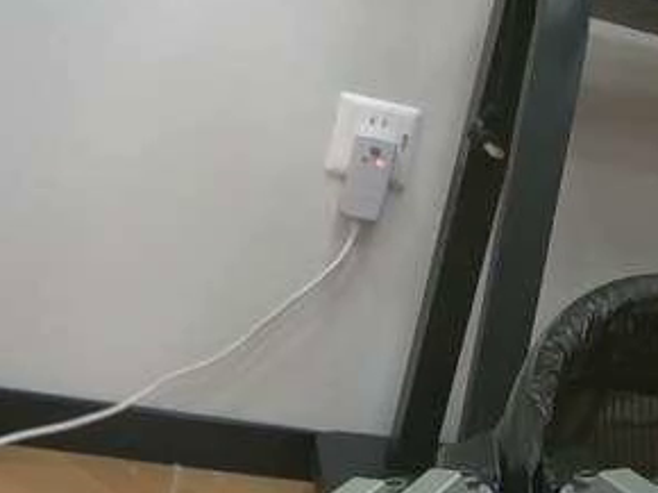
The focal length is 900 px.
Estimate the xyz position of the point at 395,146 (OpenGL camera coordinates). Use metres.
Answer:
(0.070, 0.102, -0.917)

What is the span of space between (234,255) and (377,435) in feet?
0.855

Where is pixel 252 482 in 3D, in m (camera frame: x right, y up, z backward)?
(-0.081, -0.260, -1.003)

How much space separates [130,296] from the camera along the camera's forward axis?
3.184 ft

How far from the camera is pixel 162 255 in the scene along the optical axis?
3.154ft

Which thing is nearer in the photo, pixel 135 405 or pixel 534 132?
pixel 534 132

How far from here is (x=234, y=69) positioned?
36.13 inches

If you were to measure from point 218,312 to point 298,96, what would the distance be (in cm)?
24.3

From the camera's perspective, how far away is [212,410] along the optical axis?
1.005 m

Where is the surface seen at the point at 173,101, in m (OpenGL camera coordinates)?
(-0.151, 0.144, -0.924)

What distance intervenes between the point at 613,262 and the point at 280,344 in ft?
1.257

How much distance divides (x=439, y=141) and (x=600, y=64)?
7.55 inches

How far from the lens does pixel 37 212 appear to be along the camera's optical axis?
0.946 m

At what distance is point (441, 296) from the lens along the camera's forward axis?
83.7 centimetres

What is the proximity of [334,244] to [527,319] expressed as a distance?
330 millimetres

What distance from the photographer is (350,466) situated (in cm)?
88.5

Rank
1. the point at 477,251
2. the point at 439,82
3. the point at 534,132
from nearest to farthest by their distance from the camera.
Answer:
the point at 534,132, the point at 477,251, the point at 439,82

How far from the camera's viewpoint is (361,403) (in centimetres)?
101.0

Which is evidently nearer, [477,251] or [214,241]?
[477,251]

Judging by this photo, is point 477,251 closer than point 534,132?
No

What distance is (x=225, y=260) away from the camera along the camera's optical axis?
96.4 centimetres

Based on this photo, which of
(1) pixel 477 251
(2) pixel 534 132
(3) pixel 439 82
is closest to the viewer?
(2) pixel 534 132

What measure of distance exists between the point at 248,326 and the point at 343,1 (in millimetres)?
354
